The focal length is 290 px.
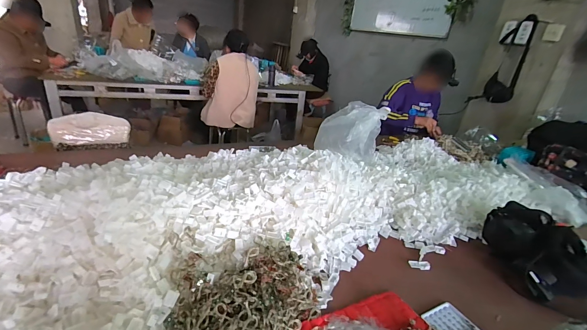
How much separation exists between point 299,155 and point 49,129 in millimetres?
1302

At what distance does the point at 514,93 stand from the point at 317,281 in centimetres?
206.4

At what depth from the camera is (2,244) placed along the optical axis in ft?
1.787

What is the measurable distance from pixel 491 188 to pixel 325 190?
69.8 centimetres

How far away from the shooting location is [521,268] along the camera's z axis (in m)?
0.772

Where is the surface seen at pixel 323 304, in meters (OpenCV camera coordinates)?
(0.065, 0.302, 0.633)

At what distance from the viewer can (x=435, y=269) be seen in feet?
2.590

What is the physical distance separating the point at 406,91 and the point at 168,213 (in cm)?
166.5

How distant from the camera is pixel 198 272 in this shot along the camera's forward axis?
56.4 cm

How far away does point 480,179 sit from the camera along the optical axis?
1144 millimetres

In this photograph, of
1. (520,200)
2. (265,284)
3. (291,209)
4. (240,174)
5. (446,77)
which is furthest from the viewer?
(446,77)

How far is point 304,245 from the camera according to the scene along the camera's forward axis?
736mm

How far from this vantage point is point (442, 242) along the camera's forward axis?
0.889 meters

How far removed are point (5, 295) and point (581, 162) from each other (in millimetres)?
1909

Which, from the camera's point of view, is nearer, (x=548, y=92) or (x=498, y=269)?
(x=498, y=269)

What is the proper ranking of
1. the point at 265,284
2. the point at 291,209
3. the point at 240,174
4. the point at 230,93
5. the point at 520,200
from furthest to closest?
1. the point at 230,93
2. the point at 520,200
3. the point at 240,174
4. the point at 291,209
5. the point at 265,284

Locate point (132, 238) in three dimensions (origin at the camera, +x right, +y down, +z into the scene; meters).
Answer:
(-0.306, 0.139, 0.554)

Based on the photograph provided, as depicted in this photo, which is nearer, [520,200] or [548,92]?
[520,200]

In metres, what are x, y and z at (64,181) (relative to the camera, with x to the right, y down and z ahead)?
(-0.593, 0.043, 0.756)

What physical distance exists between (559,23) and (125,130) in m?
2.589

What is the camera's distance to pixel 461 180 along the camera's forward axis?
113.3 centimetres

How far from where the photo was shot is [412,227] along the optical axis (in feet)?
2.985

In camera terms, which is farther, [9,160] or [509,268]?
[9,160]
